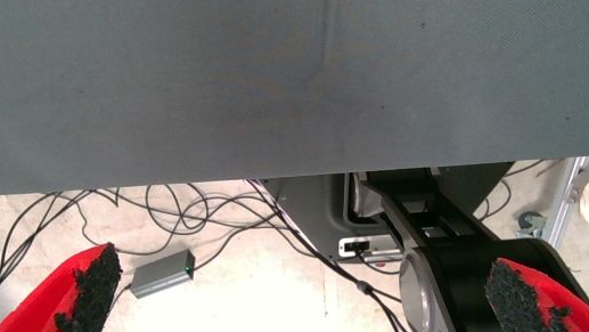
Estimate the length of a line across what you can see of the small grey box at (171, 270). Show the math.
True size: about 22.0 cm
Endpoints: (131, 285), (194, 262)
Size in the image = sqrt((194 - 131)^2 + (285 - 262)^2) = 67 px
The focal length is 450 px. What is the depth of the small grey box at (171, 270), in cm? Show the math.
Depth = focal length * true size / size in the image = 450 * 22.0 / 67 = 147.8 cm
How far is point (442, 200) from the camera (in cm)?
79.6
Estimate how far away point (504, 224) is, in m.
1.408
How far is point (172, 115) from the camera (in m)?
0.235
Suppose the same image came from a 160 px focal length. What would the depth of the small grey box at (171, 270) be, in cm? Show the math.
Depth = focal length * true size / size in the image = 160 * 22.0 / 67 = 52.5 cm
